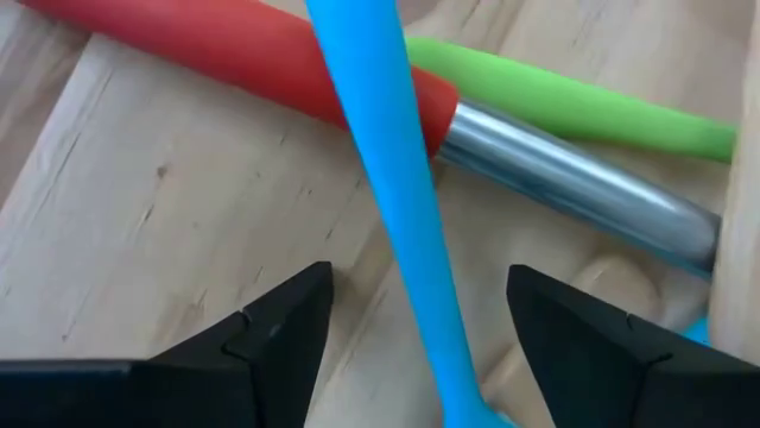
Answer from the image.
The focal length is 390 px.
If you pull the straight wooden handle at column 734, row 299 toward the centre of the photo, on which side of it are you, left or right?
left
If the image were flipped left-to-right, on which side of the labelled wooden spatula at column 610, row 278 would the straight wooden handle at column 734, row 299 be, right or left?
left
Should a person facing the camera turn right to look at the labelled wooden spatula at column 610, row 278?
no
